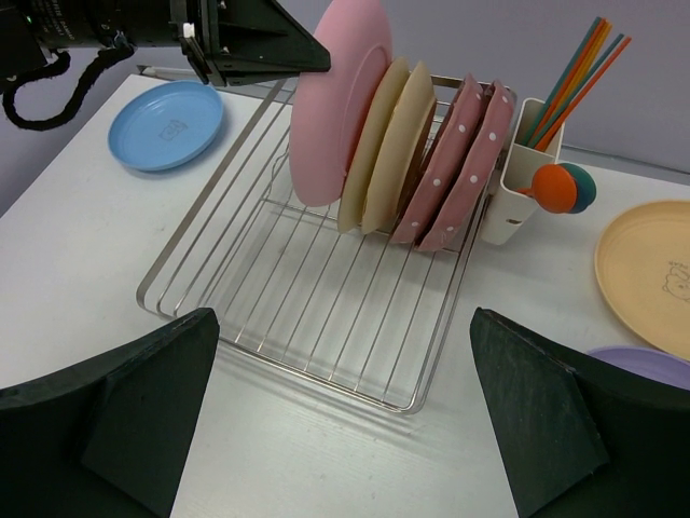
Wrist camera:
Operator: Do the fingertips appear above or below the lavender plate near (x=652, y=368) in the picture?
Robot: above
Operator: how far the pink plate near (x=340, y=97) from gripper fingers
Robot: 23.1 centimetres
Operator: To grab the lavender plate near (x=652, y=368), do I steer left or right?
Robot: right
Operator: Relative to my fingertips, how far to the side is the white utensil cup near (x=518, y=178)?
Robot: right by 17.8 centimetres
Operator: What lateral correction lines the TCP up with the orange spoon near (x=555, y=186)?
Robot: right by 16.6 centimetres
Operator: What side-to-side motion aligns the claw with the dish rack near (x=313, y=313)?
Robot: left by 3.5 centimetres
